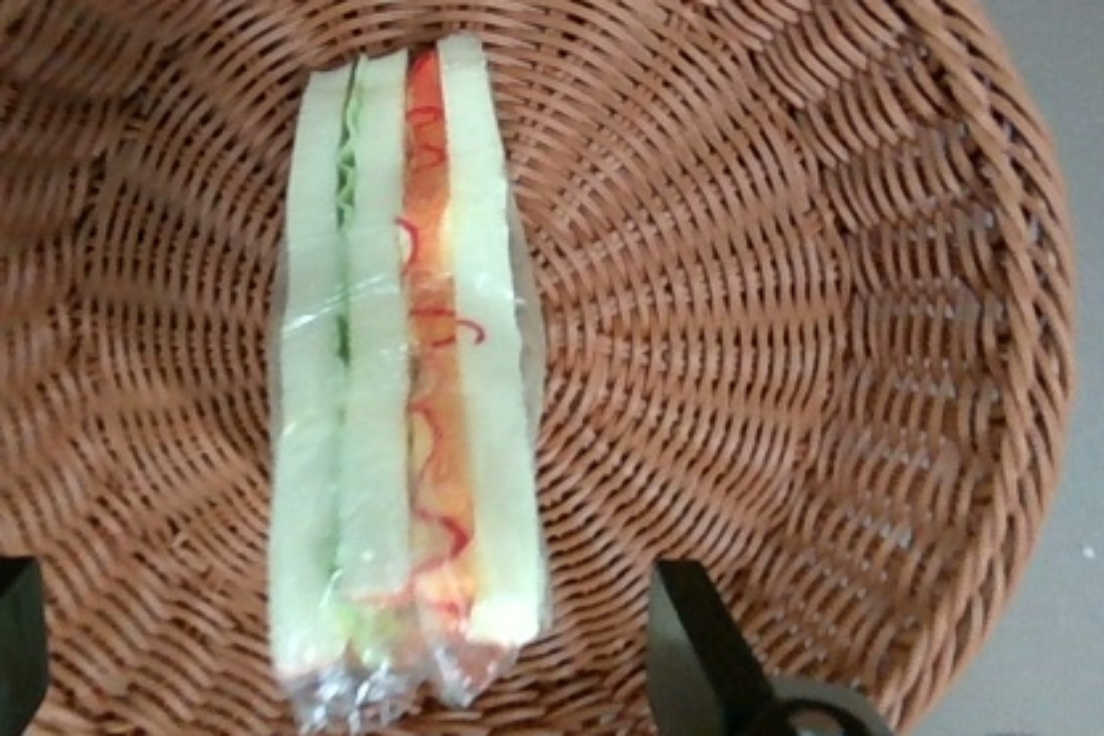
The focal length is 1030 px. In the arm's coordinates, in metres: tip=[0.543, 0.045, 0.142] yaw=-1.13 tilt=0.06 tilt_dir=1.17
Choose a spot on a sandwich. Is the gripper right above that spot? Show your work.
Sandwich: pixel (398, 419)
Where the gripper would land: (366, 523)
Gap right in the image ≈ 0.005 m
Gap up in the image ≈ 0.014 m
Image right, in the arm's axes = (cos(yaw), sin(yaw)) = (cos(-1.13), sin(-1.13)) = (0.427, -0.904)
Image up, in the arm's axes = (-sin(yaw), cos(yaw)) = (0.904, 0.427)
Move = gap right · image right + gap up · image up = 0.005 · (0.427, -0.904) + 0.014 · (0.904, 0.427) = (0.015, 0.001) m
New position = tip + move = (0.543, 0.045) + (0.015, 0.001) = (0.558, 0.046) m
Length of the move = √(0.015² + 0.001²) = 0.015 m
Lined up (within 0.02 m)? 0.015 < 0.02, so yes
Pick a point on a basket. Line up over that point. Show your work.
Basket: pixel (822, 99)
Where the gripper would land: (366, 523)
Gap right in the image ≈ 0.110 m
Gap up in the image ≈ 0.075 m
Image right, in the arm's axes = (cos(yaw), sin(yaw)) = (cos(-1.13), sin(-1.13)) = (0.427, -0.904)
Image up, in the arm's axes = (-sin(yaw), cos(yaw)) = (0.904, 0.427)
Move = gap right · image right + gap up · image up = 0.110 · (0.427, -0.904) + 0.075 · (0.904, 0.427) = (0.115, -0.067) m
New position = tip + move = (0.543, 0.045) + (0.115, -0.067) = (0.658, -0.022) m
Length of the move = √(0.115² + (-0.067)²) = 0.133 m
Lined up before the move (within 0.02 m)? 0.133 ≥ 0.02, so no
